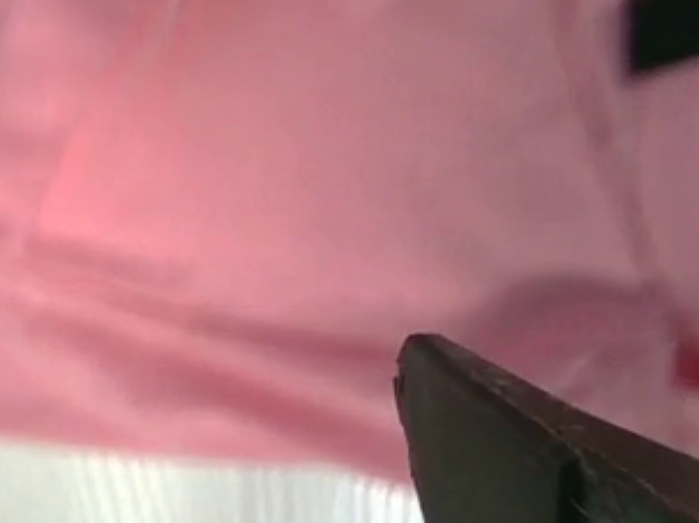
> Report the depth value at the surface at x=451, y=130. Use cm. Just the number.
21.6
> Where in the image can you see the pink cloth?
x=58, y=81
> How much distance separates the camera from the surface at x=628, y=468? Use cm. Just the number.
9.8
